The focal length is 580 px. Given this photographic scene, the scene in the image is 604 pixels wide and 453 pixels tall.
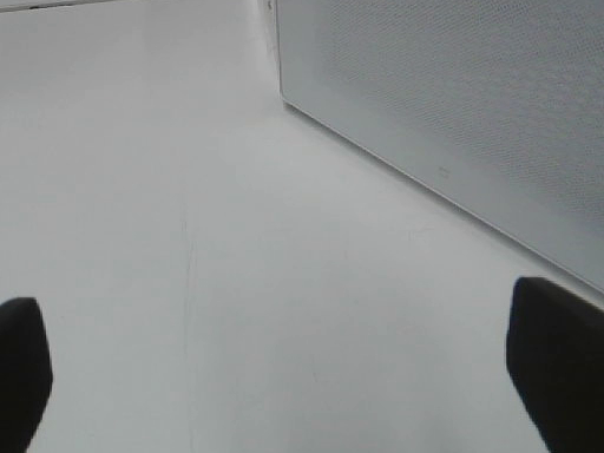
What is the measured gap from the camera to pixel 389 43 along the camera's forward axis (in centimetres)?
38.9

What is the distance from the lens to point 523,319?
118mm

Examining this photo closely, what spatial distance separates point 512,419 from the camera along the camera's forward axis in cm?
35.4

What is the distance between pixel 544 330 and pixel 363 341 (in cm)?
28.3

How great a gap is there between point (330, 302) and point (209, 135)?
0.655 ft

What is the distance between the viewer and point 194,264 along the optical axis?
1.412ft

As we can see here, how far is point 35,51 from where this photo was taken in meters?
0.606

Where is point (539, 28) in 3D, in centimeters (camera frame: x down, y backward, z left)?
(-10.3, -30.4, -12.4)

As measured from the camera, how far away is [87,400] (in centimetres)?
37.3

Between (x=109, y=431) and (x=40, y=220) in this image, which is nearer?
(x=109, y=431)

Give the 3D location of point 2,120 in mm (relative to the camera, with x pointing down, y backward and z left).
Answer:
(-100, -540, 283)

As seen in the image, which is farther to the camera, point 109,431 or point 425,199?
point 425,199

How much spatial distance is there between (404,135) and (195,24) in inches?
11.98

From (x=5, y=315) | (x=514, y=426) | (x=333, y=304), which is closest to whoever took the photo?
(x=5, y=315)

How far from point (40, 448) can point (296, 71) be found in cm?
33.2

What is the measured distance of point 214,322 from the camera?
15.79 inches

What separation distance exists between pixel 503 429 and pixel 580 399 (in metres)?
0.274

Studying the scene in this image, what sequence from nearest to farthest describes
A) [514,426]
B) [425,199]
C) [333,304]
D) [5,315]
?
[5,315]
[514,426]
[333,304]
[425,199]

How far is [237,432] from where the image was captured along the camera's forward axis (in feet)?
1.171

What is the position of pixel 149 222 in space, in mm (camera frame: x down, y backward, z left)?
(-3, -457, 121)

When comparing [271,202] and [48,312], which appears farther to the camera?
[271,202]

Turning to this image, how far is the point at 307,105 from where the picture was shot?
0.508m

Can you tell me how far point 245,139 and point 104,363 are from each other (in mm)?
221
